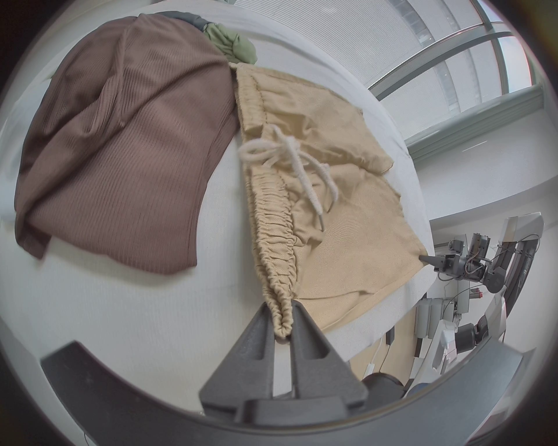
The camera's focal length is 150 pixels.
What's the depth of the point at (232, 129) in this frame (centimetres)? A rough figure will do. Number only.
16

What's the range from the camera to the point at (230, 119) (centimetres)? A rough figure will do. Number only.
16

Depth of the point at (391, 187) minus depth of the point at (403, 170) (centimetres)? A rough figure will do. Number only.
-20

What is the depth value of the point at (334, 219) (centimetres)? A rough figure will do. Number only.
20

